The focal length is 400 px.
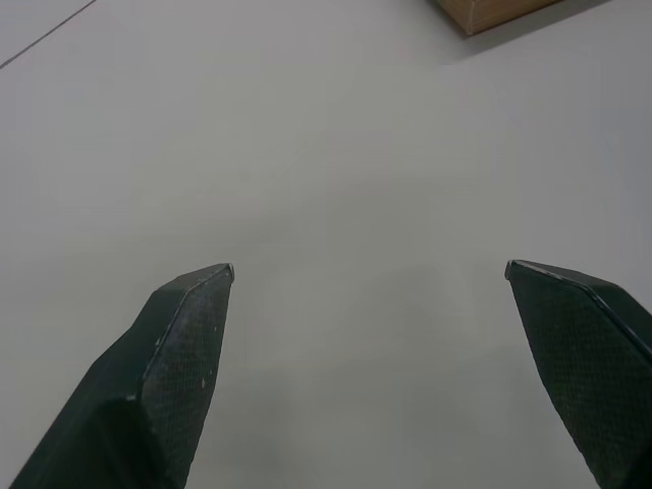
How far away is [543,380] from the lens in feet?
0.28

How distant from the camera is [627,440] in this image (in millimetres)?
62

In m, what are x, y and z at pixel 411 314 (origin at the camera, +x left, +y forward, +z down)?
(-0.022, 0.106, 0.018)

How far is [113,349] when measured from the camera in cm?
6.2

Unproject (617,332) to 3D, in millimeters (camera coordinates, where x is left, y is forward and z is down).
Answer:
(-46, 63, 14)

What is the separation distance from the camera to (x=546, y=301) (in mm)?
82

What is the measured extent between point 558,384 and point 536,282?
0.83 inches

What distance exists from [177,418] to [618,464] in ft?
0.23

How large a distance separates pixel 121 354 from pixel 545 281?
8.0 cm

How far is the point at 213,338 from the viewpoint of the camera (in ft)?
0.28

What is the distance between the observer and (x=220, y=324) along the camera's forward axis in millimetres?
91

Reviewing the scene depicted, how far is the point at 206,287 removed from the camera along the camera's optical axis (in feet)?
0.27

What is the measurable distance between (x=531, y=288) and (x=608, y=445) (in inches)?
1.28

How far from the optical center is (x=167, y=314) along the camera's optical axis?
67 mm

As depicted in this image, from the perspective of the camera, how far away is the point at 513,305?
0.328 feet

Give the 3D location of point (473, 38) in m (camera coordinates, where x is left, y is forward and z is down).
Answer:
(-0.064, 0.173, -0.090)

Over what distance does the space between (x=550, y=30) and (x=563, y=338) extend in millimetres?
153
